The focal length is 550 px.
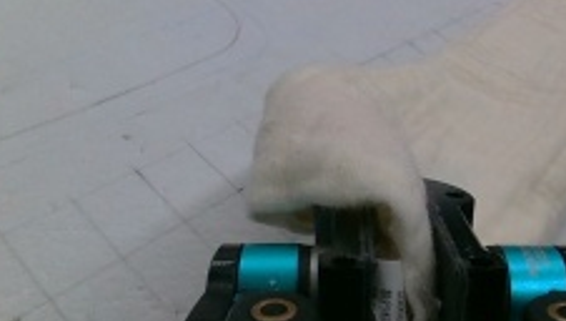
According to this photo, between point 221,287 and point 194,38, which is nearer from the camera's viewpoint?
point 221,287

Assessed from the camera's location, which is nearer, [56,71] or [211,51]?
[56,71]

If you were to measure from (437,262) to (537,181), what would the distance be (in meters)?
0.110

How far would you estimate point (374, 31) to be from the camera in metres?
0.245

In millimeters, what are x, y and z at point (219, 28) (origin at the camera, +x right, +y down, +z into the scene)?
(-25, -53, 228)

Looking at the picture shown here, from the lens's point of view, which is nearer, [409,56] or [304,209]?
[304,209]

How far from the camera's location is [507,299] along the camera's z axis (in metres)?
0.076

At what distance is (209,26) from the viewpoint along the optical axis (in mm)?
228

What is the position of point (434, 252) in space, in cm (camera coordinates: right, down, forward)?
(2.6, 1.6, 9.0)

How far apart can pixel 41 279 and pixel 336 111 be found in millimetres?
83

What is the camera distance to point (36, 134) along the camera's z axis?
17.2 centimetres

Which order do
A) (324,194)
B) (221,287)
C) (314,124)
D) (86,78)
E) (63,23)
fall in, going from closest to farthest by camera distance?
(221,287) < (324,194) < (314,124) < (86,78) < (63,23)

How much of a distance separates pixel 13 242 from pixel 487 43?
19.1 cm

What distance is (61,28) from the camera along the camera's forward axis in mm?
211

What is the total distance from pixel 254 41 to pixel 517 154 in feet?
0.365

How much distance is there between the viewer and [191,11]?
0.234 meters

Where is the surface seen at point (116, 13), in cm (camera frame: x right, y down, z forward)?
(-6.4, -5.7, 22.4)

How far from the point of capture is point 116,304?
0.135m

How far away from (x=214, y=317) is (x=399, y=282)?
30 millimetres

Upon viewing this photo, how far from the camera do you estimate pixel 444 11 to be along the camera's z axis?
0.270 m

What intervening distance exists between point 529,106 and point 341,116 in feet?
0.365

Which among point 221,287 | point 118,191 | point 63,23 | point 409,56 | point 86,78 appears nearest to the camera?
point 221,287

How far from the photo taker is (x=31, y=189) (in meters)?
0.157
